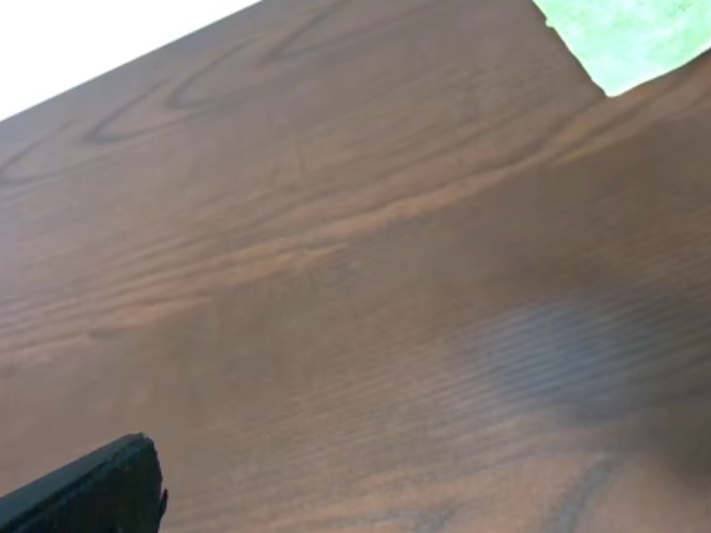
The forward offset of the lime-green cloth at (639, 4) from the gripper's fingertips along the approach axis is 38.2 cm.
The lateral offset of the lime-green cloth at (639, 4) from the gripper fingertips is 13.8 cm right.
